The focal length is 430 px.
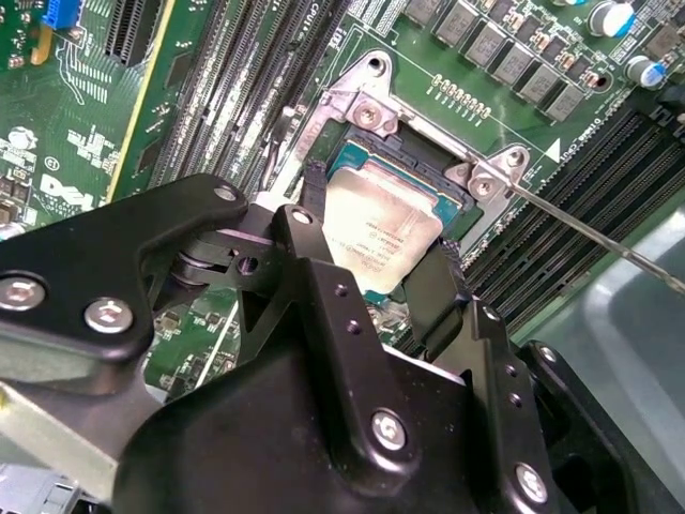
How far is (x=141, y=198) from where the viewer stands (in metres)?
0.09

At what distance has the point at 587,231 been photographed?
0.361 feet

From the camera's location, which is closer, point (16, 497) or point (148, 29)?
point (148, 29)

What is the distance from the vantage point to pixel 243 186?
15.1cm

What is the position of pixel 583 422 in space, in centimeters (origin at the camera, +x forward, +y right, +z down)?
(9.3, 5.4, 3.7)

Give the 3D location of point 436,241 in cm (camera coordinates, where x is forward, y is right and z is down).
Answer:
(15.0, 3.4, -0.5)

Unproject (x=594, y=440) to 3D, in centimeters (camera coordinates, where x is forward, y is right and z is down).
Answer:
(8.9, 5.4, 3.9)

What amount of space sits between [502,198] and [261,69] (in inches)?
3.59

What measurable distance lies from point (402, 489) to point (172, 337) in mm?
163

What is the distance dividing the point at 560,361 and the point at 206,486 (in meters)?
0.10

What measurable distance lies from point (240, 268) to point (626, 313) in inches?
5.55

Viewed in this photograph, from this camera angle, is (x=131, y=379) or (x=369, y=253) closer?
(x=131, y=379)

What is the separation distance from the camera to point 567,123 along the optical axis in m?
0.14

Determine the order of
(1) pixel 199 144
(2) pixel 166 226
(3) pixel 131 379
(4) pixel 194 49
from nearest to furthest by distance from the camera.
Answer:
(3) pixel 131 379
(2) pixel 166 226
(4) pixel 194 49
(1) pixel 199 144

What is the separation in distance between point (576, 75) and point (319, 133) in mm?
81

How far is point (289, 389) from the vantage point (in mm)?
68

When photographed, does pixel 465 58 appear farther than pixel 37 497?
No

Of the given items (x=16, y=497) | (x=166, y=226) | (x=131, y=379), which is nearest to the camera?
(x=131, y=379)

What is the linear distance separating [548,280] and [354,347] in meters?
0.12

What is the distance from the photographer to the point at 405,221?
144mm

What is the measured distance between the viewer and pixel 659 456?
12.4 centimetres

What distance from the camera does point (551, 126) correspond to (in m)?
0.14

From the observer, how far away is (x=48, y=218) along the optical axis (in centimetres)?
16.5
